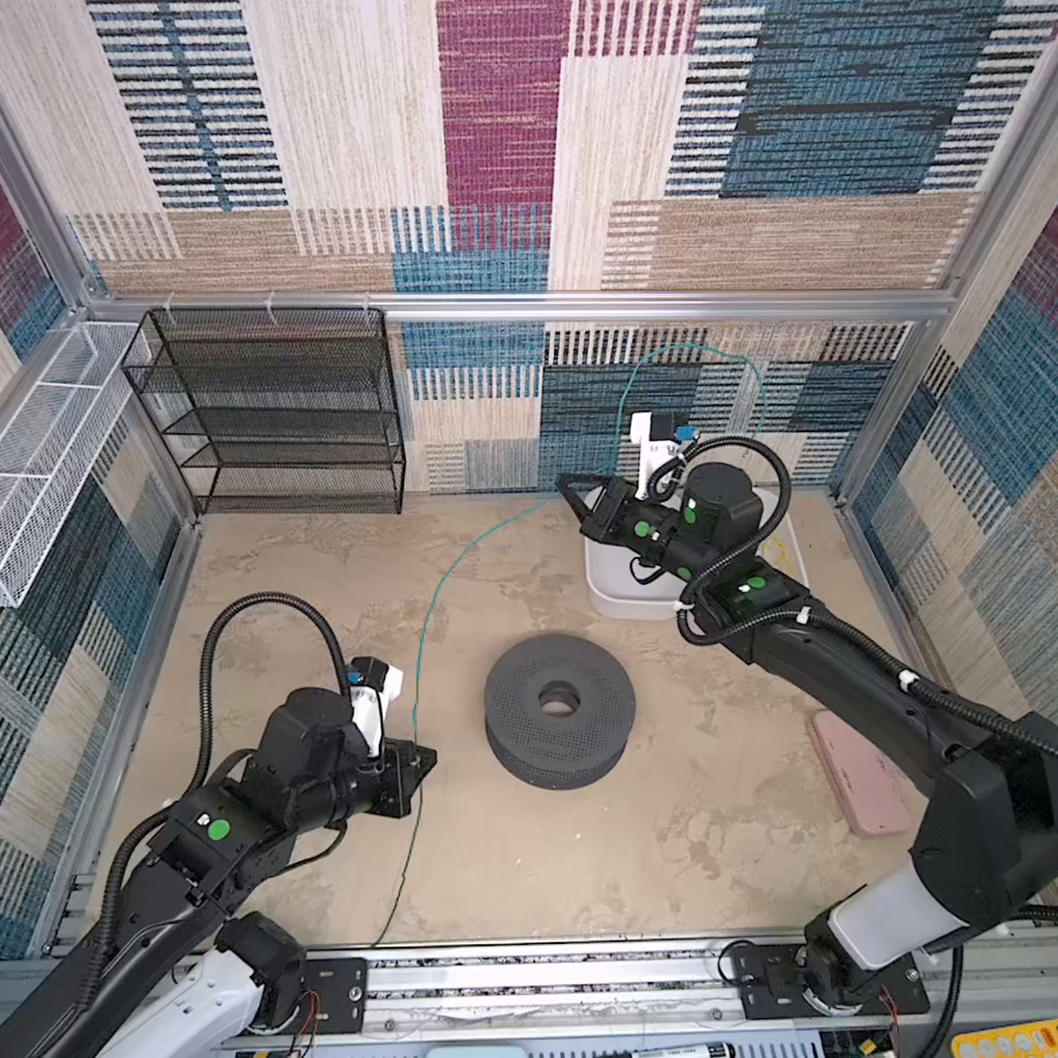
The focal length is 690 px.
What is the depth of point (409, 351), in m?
1.058
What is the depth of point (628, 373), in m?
1.099
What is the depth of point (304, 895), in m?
0.811
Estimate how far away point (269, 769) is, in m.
0.542
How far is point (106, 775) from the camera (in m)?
0.965
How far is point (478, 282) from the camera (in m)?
0.970
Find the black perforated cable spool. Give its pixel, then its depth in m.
(581, 748), 0.861 m
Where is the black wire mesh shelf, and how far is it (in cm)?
(257, 410), 112.7 cm
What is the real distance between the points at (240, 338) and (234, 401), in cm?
13.1
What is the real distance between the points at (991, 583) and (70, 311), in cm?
130.2
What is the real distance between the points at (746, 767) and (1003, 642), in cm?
37.7
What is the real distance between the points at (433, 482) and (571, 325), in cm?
38.1
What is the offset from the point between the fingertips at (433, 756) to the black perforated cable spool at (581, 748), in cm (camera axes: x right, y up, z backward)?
17.5, -2.6, -12.8
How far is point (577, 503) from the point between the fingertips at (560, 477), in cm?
4.3
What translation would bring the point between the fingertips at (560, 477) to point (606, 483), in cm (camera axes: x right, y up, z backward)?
4.3, -1.2, 5.4
